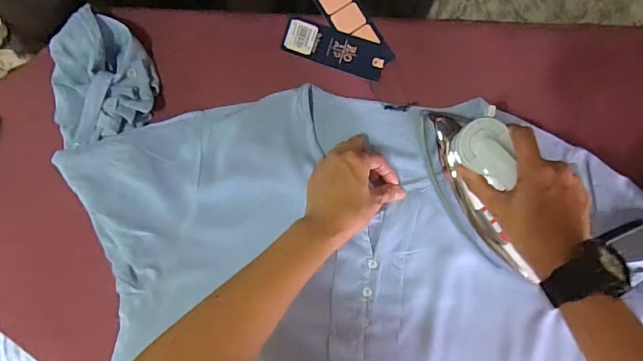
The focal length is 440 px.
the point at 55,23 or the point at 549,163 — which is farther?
the point at 55,23

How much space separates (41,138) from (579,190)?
562 mm

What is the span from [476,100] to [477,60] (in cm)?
7.2

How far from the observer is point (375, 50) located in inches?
20.75

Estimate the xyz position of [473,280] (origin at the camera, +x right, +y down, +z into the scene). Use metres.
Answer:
(0.181, 0.119, 0.508)

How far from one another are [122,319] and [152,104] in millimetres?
245

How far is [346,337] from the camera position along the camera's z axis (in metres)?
0.512

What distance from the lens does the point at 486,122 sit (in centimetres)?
41.3

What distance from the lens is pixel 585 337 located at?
326mm

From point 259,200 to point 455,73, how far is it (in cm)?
29.3

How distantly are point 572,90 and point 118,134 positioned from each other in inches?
21.09

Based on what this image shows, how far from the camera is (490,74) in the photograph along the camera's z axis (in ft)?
1.806

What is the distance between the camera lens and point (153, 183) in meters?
0.518

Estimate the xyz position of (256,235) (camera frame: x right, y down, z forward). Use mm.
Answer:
(-74, 64, 521)

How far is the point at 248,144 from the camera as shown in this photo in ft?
1.709

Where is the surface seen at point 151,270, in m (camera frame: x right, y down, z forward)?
(-0.189, 0.102, 0.511)

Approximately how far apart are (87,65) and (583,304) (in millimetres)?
533

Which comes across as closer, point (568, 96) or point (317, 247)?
point (317, 247)

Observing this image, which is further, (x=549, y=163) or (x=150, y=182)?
(x=150, y=182)

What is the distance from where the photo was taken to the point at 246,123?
0.520 m

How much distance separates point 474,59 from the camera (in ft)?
1.823
